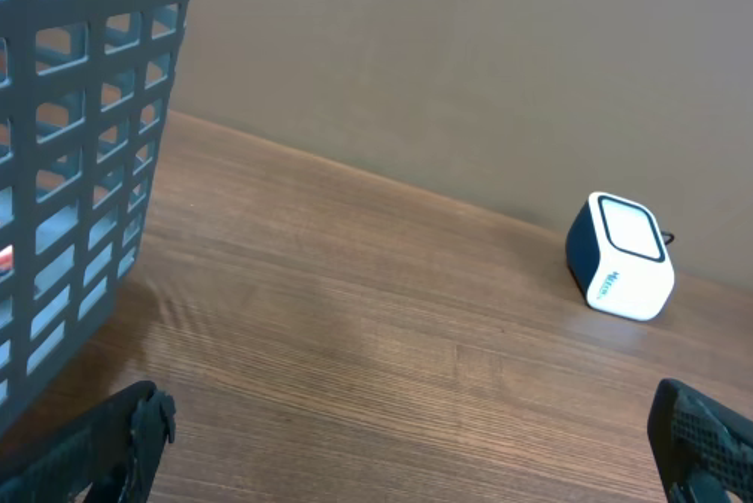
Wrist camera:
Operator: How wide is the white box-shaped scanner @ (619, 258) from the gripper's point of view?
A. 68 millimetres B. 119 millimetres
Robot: B. 119 millimetres
